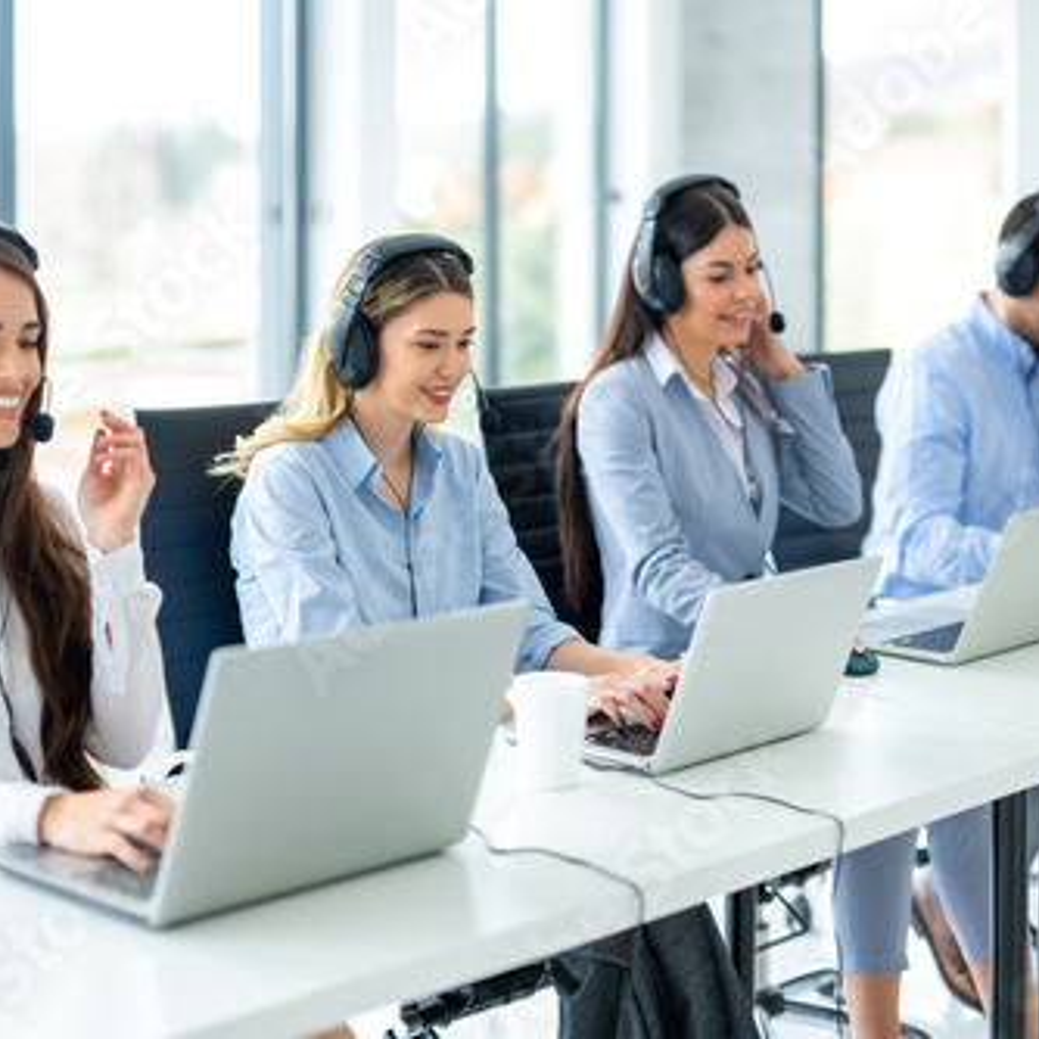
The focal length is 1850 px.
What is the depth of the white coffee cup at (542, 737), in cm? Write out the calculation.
Opposite edges: (548, 671), (548, 790)
True size ≈ 11.4 cm
Apparent size = 790 - 671 = 119 px
Depth = focal length × true size / apparent size = 1850 × 11.4 / 119 = 177.2 cm
